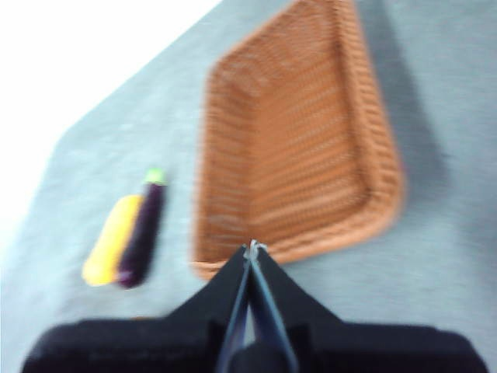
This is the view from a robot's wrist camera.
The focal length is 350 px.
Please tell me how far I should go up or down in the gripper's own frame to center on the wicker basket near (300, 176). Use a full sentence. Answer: For the arm to point straight at the wicker basket near (300, 176), its up/down shift in the gripper frame is 0.04 m down.
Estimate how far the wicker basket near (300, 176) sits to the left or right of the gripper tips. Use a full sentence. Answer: For the fingers to line up with the wicker basket near (300, 176), the hand should shift 0.05 m right.
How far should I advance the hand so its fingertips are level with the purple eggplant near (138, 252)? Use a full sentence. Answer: Along where the gripper points, the separation between its tips and the purple eggplant near (138, 252) is 0.27 m.
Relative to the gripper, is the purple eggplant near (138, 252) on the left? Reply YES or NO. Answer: YES.
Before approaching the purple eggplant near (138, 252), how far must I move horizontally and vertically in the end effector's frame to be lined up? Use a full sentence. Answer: To center the purple eggplant near (138, 252) on the tool axis, the gripper moves 0.15 m left and 0.17 m down.
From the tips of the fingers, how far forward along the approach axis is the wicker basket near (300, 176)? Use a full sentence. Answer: Depth-wise, along the approach, the wicker basket near (300, 176) lies in front of the fingers by 0.20 m.
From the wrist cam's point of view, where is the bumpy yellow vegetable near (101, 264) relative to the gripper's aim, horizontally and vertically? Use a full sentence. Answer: You point straight at the bumpy yellow vegetable near (101, 264) after moving 0.19 m left and 0.18 m down.
